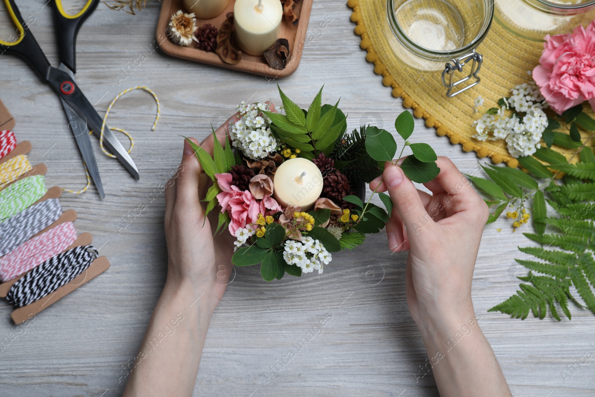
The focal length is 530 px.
Depth order question: does the scissor blade at x=90, y=117 come after the floral composition going away from the camera?
=> yes
What is the depth value of the pine cone at x=337, y=188 in mm? Tell me briefly.
=> The pine cone at x=337, y=188 appears at a camera distance of 508 mm.
What is the depth value of the white candle at x=297, y=183 in mm? Tell me briefly.
=> The camera sees the white candle at x=297, y=183 at a depth of 480 mm.
